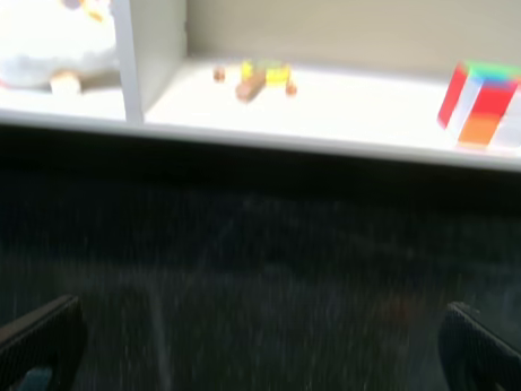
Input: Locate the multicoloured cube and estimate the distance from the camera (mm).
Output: 491,102, 272 mm
